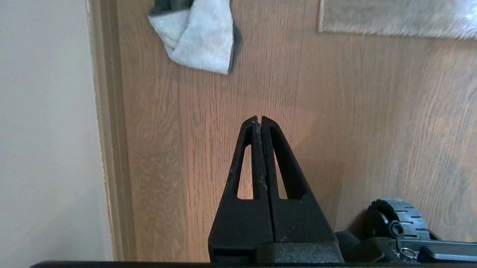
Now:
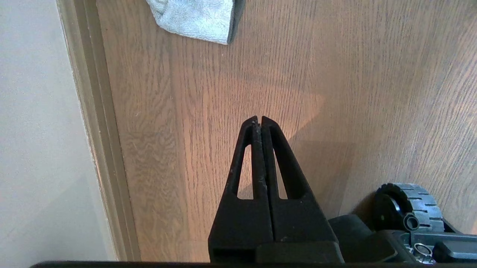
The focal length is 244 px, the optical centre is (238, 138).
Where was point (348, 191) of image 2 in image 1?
[341, 209]
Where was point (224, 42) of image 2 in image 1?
[225, 72]
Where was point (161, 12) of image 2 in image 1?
[173, 48]
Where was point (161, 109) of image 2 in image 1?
[168, 131]
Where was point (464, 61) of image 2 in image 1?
[429, 89]
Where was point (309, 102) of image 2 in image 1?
[299, 125]
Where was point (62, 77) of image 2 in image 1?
[86, 98]
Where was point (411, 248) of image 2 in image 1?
[398, 253]
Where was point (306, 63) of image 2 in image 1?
[296, 90]
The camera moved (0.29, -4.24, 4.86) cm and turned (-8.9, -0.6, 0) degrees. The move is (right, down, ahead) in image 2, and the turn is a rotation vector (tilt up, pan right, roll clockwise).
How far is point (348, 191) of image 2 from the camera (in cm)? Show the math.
Match in image 1: (341, 209)
Lens distortion: small
Without the rotation = (341, 209) rotated by (8.9, 0.6, 0) degrees = (341, 170)
Disparity in y = 170 - 191 = -21 px
Pixels from centre = 170 - 138 = 32 px
Depth = (focal length · move down - pixels from centre · move ahead) / disparity = (244 · (-4.24) - 32 · 4.86) / (-21) = (-1034.56 - 155.52) / (-21) = -1190.08 / (-21) = 56.7 cm
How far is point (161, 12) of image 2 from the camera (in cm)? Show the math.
Match in image 1: (173, 48)
Lens distortion: small
Without the rotation = (173, 48) rotated by (8.9, 0.6, 0) degrees = (171, 2)
Disparity in x = 171 - 161 = 10 px
Pixels from centre = 171 - 238 = -67 px
Depth = (focal length · move right - pixels from centre · move ahead) / disparity = (244 · 0.29 - (-67) · 4.86) / 10 = (70.76 - (-325.62)) / 10 = 396.38 / 10 = 39.6 cm
